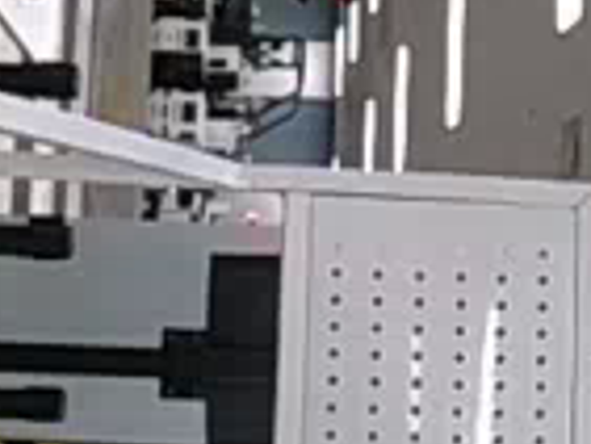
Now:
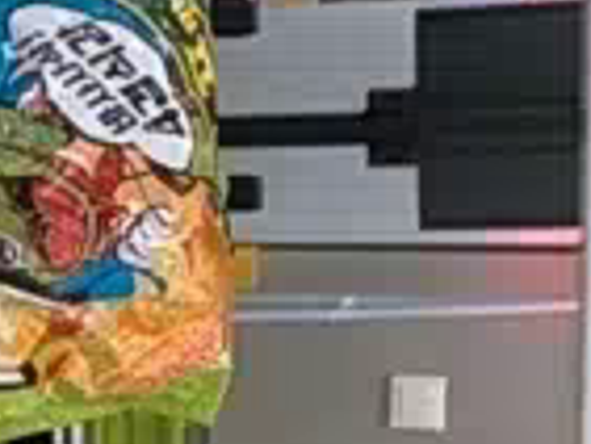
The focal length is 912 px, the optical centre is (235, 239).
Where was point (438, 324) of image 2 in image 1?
out of view
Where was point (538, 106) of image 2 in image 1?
hidden
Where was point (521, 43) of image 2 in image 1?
hidden
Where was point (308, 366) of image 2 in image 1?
out of view
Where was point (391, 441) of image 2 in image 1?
out of view
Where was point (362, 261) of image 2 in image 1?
out of view
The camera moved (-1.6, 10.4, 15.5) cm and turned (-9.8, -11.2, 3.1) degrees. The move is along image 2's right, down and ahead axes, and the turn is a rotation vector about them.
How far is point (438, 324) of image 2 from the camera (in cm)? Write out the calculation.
Match in image 1: out of view, so can't triangulate
Depth by eye ≈ 206.0 cm
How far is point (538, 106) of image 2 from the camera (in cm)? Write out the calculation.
Match in image 1: hidden, so can't triangulate
Depth by eye ≈ 126.5 cm
